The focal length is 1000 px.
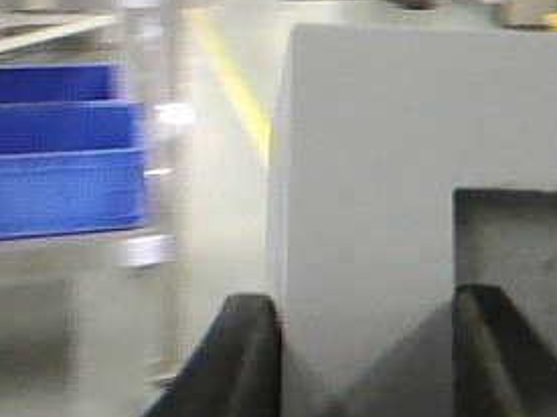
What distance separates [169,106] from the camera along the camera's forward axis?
1790 mm

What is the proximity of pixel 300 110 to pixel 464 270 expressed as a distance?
31 millimetres

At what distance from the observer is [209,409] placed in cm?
9.1

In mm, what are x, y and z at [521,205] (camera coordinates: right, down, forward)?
(33, 0, 133)

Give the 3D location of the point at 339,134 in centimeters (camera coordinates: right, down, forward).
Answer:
(0.8, -0.9, 12.7)

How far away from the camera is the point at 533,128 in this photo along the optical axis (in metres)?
0.127

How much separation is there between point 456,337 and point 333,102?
0.033 metres

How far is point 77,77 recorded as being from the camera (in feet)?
7.942

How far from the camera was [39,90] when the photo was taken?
7.924 feet

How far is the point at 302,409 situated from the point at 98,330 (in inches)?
90.88

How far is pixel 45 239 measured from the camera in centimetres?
189.7

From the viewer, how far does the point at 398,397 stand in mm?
117

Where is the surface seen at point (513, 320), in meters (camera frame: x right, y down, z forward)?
(0.025, 0.012, 0.106)

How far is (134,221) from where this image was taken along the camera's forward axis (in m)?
1.956

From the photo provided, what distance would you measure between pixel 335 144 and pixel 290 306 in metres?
0.021

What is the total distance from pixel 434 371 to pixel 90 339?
2.285 meters

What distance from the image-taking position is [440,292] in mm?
123
